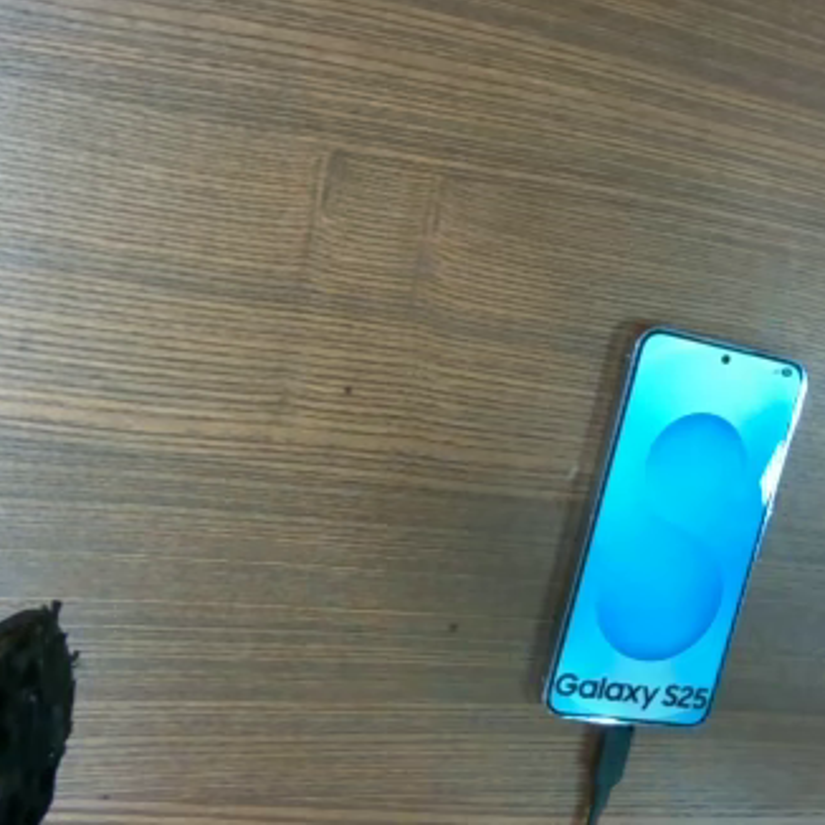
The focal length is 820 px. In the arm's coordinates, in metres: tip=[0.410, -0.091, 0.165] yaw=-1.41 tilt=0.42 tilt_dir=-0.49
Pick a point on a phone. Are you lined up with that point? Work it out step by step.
Phone: at (682, 525)
Going straight down, the gripper lands at: (323, 406)
Error right in the picture ≈ 0.128 m
Error up in the picture ≈ -0.048 m
Picture right, in the arm's axes = (cos(yaw), sin(yaw)) = (cos(-1.41), sin(-1.41)) = (0.160, -0.987)
Picture up, in the arm's axes = (-sin(yaw), cos(yaw)) = (0.987, 0.160)
Move = error right × picture right + error up × picture up = 0.128 × (0.160, -0.987) + (-0.048) × (0.987, 0.160) = (-0.027, -0.134) m
Goal = tip + move = (0.410, -0.091) + (-0.027, -0.134) = (0.383, -0.225) m
Distance to move = √((-0.027)² + (-0.134)²) = 0.137 m
Lined up (within 0.02 m)? 0.137 ≥ 0.02, so no
